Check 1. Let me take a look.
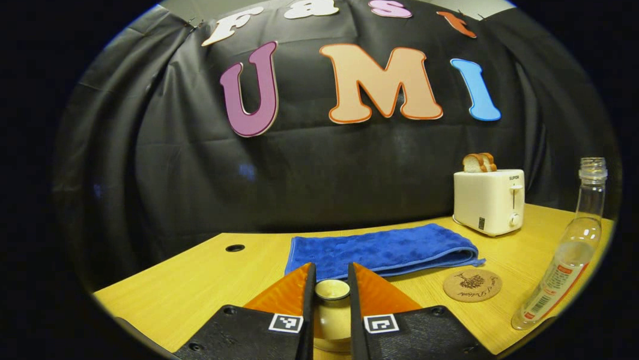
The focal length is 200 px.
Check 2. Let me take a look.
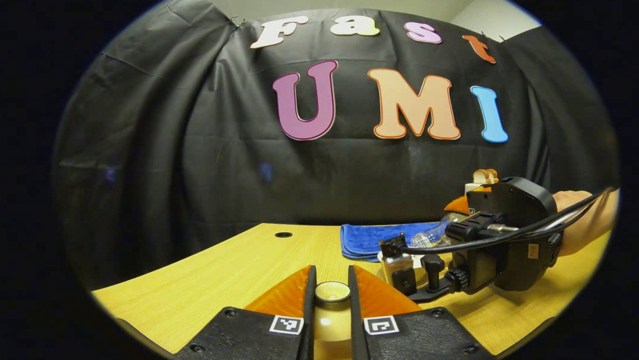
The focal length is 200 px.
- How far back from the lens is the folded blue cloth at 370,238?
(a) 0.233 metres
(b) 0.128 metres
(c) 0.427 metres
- c
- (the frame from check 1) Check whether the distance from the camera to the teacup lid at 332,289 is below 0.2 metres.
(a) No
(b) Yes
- b
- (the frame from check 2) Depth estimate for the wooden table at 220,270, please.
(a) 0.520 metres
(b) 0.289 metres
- b
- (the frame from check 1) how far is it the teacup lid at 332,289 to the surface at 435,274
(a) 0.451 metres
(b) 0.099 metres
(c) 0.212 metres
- c
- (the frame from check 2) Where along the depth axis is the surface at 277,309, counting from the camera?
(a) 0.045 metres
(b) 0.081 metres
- b
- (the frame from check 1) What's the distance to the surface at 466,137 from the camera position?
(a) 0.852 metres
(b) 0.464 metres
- b
